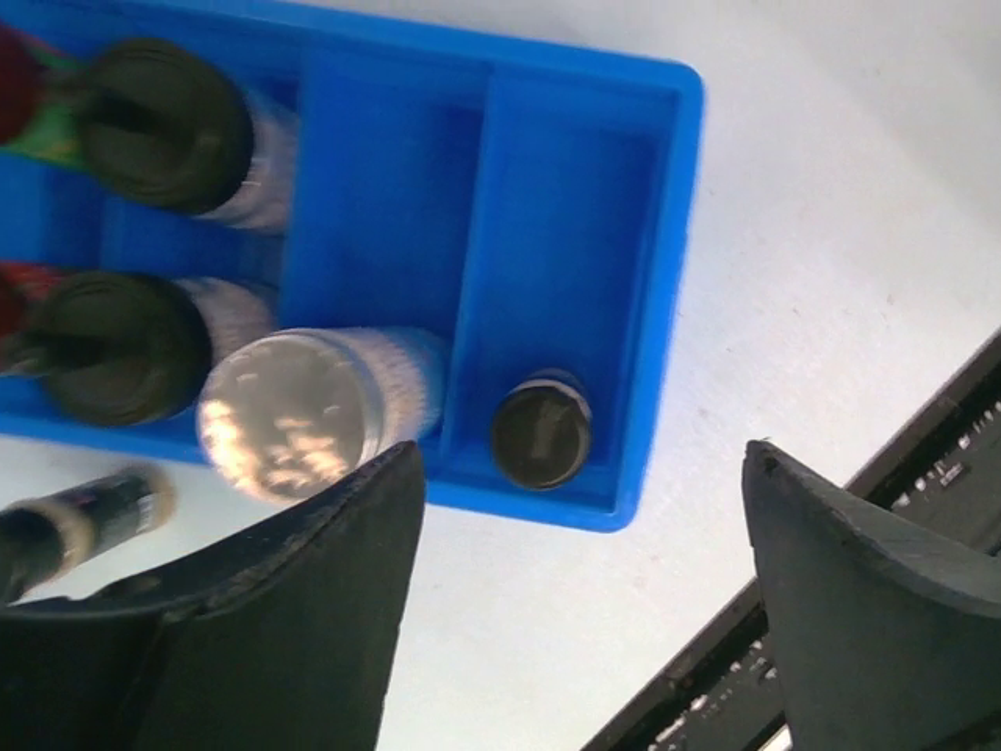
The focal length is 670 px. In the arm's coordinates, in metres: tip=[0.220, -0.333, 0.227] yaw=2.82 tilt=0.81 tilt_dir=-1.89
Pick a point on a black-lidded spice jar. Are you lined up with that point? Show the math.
Black-lidded spice jar: at (8, 551)
Going straight down, the gripper lands at: (584, 398)
Gap right in the image ≈ -0.237 m
Gap up in the image ≈ -0.062 m
Image right, in the arm's axes = (cos(yaw), sin(yaw)) = (cos(2.82), sin(2.82)) = (-0.949, 0.316)
Image up, in the arm's axes = (-sin(yaw), cos(yaw)) = (-0.316, -0.949)
Move = gap right × image right + gap up × image up = -0.237 × (-0.949, 0.316) + (-0.062) × (-0.316, -0.949) = (0.245, -0.016) m
Target = tip + move = (0.220, -0.333) + (0.245, -0.016) = (0.465, -0.349) m
Distance to move = √(0.245² + (-0.016)²) = 0.246 m
Lined up (within 0.02 m)? 0.246 ≥ 0.02, so no
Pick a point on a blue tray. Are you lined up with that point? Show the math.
Blue tray: at (487, 230)
Going straight down, the gripper lands at: (584, 398)
Gap right in the image ≈ -0.046 m
Gap up in the image ≈ 0.075 m
Image right, in the arm's axes = (cos(yaw), sin(yaw)) = (cos(2.82), sin(2.82)) = (-0.949, 0.316)
Image up, in the arm's axes = (-sin(yaw), cos(yaw)) = (-0.316, -0.949)
Move = gap right × image right + gap up × image up = -0.046 × (-0.949, 0.316) + 0.075 × (-0.316, -0.949) = (0.020, -0.086) m
Target = tip + move = (0.220, -0.333) + (0.020, -0.086) = (0.240, -0.419) m
Distance to move = √(0.020² + (-0.086)²) = 0.088 m
Lined up (within 0.02 m)? 0.088 ≥ 0.02, so no
